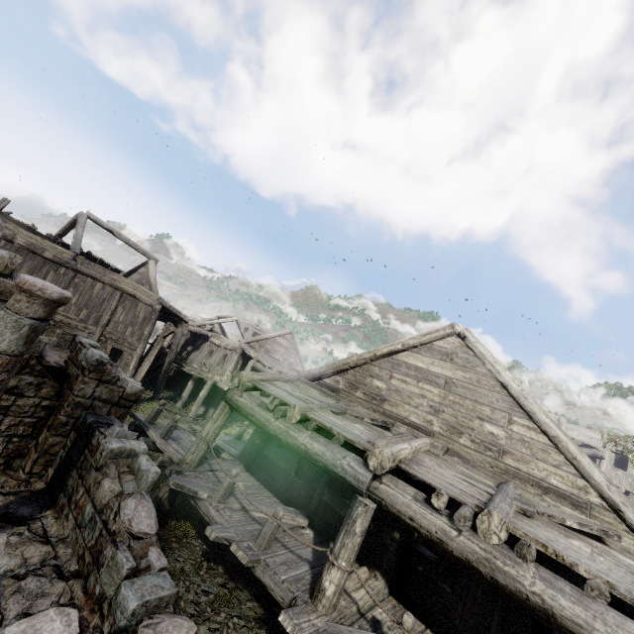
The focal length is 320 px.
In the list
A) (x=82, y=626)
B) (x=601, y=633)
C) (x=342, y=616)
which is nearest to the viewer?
(x=601, y=633)

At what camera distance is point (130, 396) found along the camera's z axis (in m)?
7.64

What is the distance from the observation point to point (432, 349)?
8.62m

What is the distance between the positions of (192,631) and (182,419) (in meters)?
15.7

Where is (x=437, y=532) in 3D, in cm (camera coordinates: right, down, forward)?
(187, 335, 493)

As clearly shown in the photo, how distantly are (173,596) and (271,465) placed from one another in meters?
4.59

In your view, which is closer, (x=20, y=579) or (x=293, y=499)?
(x=20, y=579)

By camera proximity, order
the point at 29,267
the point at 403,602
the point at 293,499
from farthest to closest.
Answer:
the point at 29,267, the point at 293,499, the point at 403,602

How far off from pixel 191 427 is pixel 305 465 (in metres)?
4.95

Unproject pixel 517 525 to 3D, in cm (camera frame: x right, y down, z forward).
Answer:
(302, 314, 477)

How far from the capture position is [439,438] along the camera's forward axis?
25.2ft

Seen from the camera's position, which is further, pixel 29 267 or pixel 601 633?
pixel 29 267

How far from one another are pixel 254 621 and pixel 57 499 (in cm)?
444

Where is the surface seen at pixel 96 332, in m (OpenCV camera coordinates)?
(-11.91, 0.83, 17.12)

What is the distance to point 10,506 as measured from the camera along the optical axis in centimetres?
571

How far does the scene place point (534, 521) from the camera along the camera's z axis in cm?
524

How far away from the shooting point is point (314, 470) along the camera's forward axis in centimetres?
862

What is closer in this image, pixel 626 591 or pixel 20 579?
pixel 626 591

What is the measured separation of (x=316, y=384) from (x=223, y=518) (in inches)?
173

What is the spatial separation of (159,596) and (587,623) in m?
5.65

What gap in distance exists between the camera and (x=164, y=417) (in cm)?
1795

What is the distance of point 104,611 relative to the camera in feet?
15.2

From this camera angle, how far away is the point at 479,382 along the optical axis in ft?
25.1
